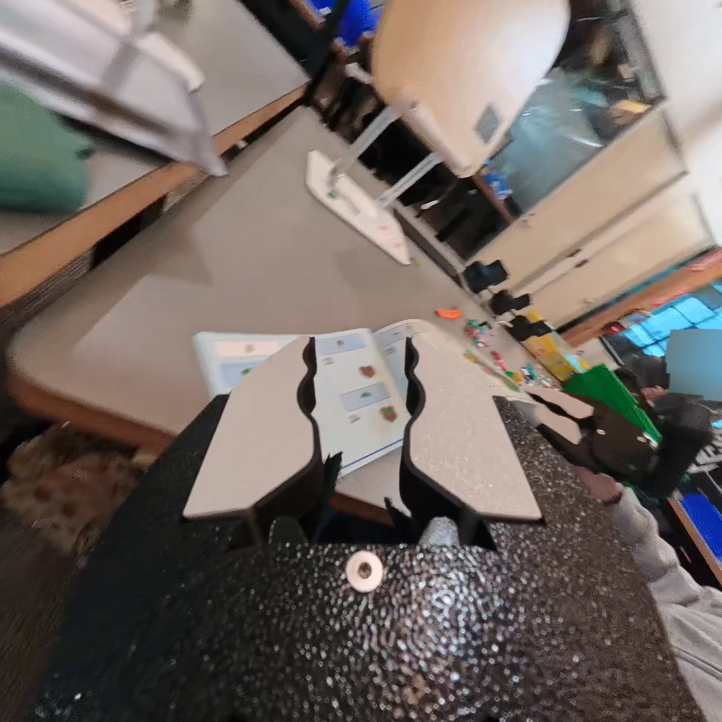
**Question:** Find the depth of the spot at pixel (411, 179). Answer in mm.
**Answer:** 559 millimeters

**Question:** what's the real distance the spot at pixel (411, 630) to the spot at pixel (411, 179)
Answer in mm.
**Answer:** 643 millimeters

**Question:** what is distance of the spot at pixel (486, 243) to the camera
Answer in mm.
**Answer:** 4232 millimeters

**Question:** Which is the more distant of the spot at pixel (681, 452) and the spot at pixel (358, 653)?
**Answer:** the spot at pixel (681, 452)

